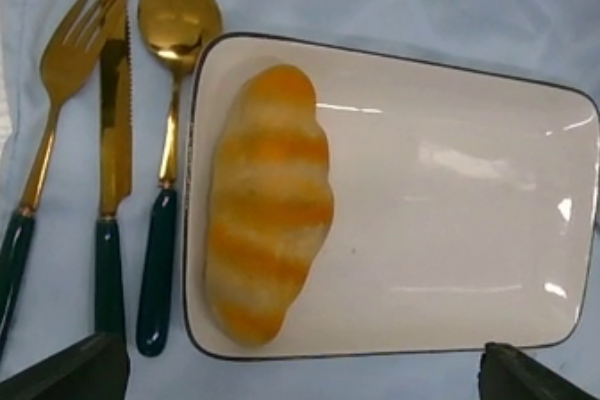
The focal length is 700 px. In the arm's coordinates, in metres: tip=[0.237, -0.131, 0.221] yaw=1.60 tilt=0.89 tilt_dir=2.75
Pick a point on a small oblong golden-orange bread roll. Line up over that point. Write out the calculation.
Small oblong golden-orange bread roll: pixel (268, 204)
Spot straight below the gripper: (121, 267)
Error right in the picture ~ 0.058 m
Error up in the picture ~ 0.031 m
Picture right, in the arm's axes = (cos(yaw), sin(yaw)) = (cos(1.60), sin(1.60)) = (-0.029, 1.000)
Picture up, in the arm's axes = (-sin(yaw), cos(yaw)) = (-1.000, -0.029)
Move = error right * picture right + error up * picture up = 0.058 * (-0.029, 1.000) + 0.031 * (-1.000, -0.029) = (-0.033, 0.057) m
Goal = tip + move = (0.237, -0.131) + (-0.033, 0.057) = (0.204, -0.074) m
Length of the move = sqrt((-0.033)**2 + 0.057**2) = 0.066 m
Lined up to begin with (within 0.02 m)? 0.066 >= 0.02, so no
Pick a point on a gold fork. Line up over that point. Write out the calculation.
Gold fork: pixel (36, 179)
Spot straight below the gripper: (121, 267)
Error right in the picture ~ -0.037 m
Error up in the picture ~ 0.041 m
Picture right, in the arm's axes = (cos(yaw), sin(yaw)) = (cos(1.60), sin(1.60)) = (-0.029, 1.000)
Picture up, in the arm's axes = (-sin(yaw), cos(yaw)) = (-1.000, -0.029)
Move = error right * picture right + error up * picture up = -0.037 * (-0.029, 1.000) + 0.041 * (-1.000, -0.029) = (-0.040, -0.038) m
Goal = tip + move = (0.237, -0.131) + (-0.040, -0.038) = (0.197, -0.169) m
Length of the move = sqrt((-0.040)**2 + (-0.038)**2) = 0.055 m
Lined up to begin with (within 0.02 m)? 0.055 >= 0.02, so no
